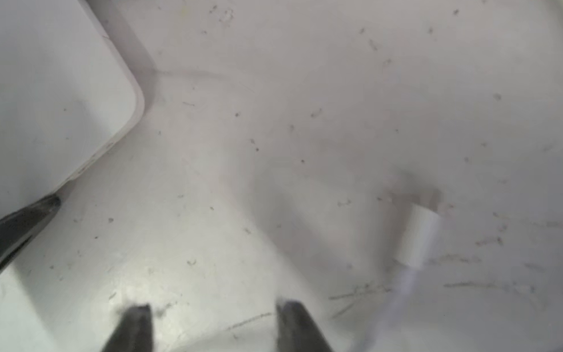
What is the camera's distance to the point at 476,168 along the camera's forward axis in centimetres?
13.6

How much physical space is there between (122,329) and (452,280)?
10.2 centimetres

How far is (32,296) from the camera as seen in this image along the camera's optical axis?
0.499ft

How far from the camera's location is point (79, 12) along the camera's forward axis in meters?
0.13

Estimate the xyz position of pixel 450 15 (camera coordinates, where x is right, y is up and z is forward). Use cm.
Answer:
(5.5, 5.1, 13.3)

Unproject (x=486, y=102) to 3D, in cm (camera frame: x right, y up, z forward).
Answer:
(6.4, 2.3, 13.5)

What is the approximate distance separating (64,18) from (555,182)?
6.93 inches

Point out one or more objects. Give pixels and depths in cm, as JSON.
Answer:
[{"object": "laptop charger", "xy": [419, 230], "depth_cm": 13.9}]

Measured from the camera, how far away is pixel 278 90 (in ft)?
0.46

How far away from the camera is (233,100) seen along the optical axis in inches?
5.52

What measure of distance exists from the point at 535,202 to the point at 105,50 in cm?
15.2

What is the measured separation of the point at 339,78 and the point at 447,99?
0.03 meters

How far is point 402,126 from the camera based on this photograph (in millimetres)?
137

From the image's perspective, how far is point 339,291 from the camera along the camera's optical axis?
0.466 feet

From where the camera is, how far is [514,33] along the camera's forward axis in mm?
132
